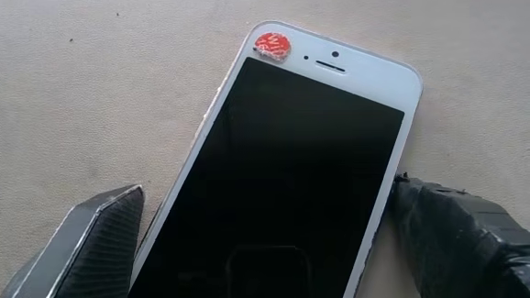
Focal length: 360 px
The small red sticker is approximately 1.1cm in width.
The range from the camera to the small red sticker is 12.1cm.
